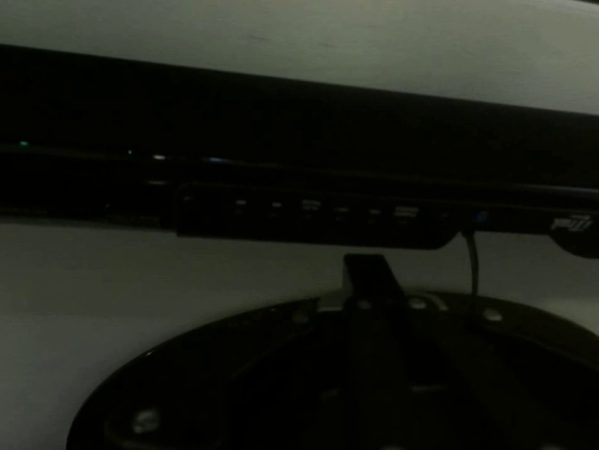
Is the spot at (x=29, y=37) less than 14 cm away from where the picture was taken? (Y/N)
N
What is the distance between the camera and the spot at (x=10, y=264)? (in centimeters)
Close to 24.1 cm.
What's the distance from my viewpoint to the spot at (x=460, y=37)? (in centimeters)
I'd say 25.0 cm.
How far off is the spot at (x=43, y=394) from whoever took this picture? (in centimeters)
That's 27.1 cm.
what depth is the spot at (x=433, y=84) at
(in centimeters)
It's 25.5 cm away.
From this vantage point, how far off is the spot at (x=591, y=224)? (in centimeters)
Approximately 20.0 cm.
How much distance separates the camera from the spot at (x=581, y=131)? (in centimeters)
About 22.0 cm from the camera.
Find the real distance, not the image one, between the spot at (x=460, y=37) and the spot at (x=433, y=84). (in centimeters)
I get 2.7 cm.
